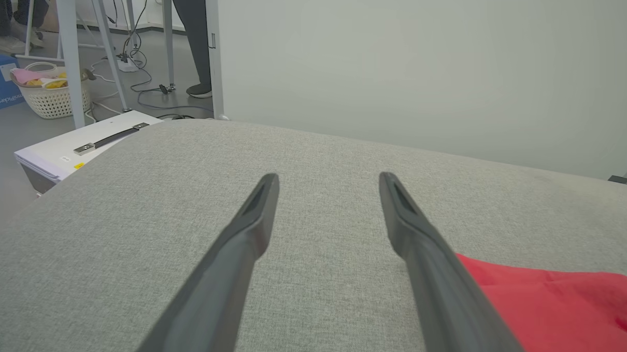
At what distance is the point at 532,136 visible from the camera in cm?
56.4

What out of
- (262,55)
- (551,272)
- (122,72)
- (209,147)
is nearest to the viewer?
(551,272)

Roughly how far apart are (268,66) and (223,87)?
13.8 cm

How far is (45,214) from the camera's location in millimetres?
236

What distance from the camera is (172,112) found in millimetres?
1193

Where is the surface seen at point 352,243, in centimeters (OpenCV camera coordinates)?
(3.7, 6.4, 24.3)

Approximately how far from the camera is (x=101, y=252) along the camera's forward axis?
0.21m

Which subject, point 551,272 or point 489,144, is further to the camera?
point 489,144

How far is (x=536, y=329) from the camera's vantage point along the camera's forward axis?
0.19 metres

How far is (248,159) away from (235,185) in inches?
2.20

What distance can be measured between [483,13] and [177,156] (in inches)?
23.18

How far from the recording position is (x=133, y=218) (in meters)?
0.24

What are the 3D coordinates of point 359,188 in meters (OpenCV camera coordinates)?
(0.057, 0.015, 0.311)

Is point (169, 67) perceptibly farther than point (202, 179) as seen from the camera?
Yes

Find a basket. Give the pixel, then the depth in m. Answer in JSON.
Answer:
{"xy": [48, 98], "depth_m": 0.937}

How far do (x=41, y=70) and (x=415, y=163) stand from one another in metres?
1.61

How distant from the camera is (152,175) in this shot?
0.29 metres

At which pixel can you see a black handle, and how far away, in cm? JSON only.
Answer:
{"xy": [85, 147], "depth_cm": 62.1}

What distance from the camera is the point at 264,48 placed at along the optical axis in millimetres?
549
